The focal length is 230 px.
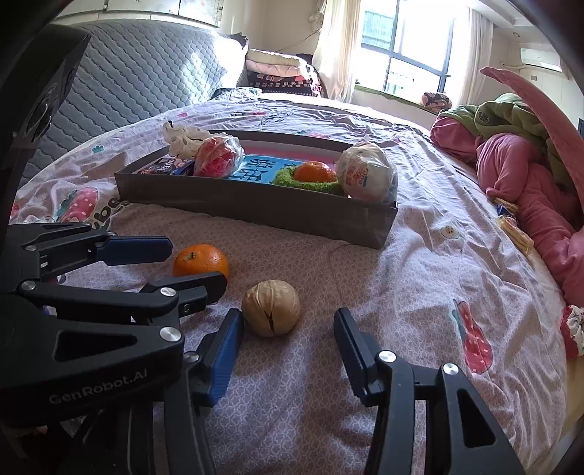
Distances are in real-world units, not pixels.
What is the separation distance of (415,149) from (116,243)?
68.8 centimetres

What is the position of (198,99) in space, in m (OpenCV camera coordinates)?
(-0.525, -0.898, 0.979)

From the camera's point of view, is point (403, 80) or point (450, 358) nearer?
point (450, 358)

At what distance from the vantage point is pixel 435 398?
2.08 inches

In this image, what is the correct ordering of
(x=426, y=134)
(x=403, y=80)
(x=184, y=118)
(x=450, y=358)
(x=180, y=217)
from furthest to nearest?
(x=403, y=80) > (x=426, y=134) > (x=184, y=118) > (x=180, y=217) > (x=450, y=358)

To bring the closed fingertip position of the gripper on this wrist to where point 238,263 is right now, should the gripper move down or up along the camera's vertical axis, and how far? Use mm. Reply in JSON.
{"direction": "up", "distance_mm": 31}

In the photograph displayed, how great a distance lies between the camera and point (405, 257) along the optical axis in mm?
171

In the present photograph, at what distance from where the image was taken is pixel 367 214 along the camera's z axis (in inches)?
6.45

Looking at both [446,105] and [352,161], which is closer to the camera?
[352,161]

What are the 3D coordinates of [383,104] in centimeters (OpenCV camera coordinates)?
(114.1, -185.7, 211.0)

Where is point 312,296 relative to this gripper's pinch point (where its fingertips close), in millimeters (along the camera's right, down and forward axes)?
(13, -12, 9)

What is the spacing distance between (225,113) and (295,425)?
72.5cm

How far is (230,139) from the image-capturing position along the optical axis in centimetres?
21.4

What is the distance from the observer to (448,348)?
101 millimetres

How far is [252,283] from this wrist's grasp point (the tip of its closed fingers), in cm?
3.6

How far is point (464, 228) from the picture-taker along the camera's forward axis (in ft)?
0.771

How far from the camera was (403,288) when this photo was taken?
144 mm

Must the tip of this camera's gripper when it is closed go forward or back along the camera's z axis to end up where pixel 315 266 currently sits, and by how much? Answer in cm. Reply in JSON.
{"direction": "forward", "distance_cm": 2.7}

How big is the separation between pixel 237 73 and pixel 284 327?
1.889 m

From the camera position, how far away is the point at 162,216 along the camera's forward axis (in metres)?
0.184

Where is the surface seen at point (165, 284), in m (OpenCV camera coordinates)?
(-0.056, 0.013, 0.090)

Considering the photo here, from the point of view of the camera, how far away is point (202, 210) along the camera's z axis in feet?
0.640

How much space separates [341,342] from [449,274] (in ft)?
0.436

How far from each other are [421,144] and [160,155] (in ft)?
2.313

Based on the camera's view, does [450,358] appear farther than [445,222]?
No

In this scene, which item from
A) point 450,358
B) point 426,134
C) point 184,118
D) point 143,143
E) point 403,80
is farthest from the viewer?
point 403,80

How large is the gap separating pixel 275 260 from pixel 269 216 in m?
0.044
